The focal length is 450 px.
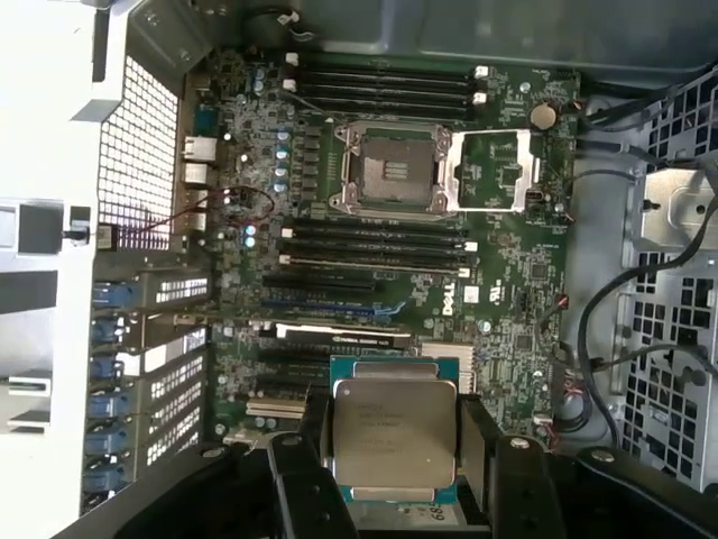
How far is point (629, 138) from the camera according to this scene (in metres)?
0.372

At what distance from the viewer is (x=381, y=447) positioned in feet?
0.510

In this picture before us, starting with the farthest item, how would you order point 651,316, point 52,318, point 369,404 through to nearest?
point 52,318 → point 651,316 → point 369,404

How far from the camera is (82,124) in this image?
8.22 inches

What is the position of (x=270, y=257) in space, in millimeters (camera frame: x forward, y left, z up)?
(360, 72, 14)

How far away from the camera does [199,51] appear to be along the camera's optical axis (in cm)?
29.8

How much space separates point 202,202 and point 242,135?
6.5 centimetres

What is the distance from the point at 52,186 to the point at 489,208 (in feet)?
1.232

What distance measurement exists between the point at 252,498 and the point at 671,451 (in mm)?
331

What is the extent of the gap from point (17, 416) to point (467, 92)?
46.9 cm

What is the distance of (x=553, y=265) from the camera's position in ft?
1.182

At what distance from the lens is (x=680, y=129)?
327 mm

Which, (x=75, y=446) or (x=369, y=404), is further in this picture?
(x=75, y=446)

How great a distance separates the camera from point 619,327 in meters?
0.377

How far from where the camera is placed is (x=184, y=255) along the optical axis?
33.7 cm

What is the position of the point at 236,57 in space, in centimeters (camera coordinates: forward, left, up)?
(35.5, 10.0, 17.5)

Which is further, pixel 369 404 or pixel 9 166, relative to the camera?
pixel 9 166

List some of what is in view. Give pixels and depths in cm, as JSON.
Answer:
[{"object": "cpu", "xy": [393, 431], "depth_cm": 15.5}]
